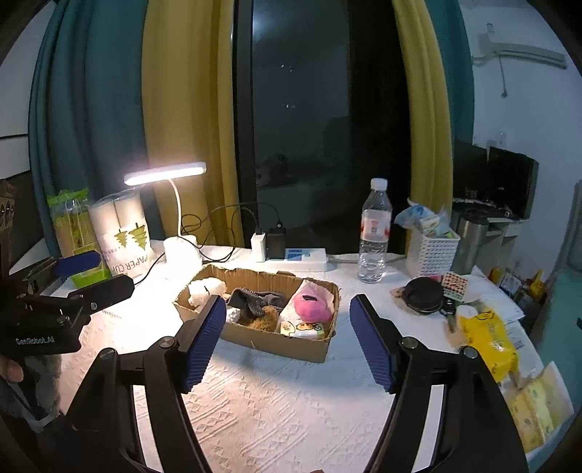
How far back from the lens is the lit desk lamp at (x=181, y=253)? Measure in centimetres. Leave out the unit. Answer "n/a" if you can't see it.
52.2
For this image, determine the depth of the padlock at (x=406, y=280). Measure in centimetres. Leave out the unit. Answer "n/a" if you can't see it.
n/a
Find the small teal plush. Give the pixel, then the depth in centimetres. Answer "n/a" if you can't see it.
n/a
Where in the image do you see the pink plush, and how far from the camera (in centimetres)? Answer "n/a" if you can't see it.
(x=312, y=303), 33.0 centimeters
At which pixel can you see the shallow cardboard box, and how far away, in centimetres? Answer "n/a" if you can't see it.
(x=276, y=344), 29.5 centimeters
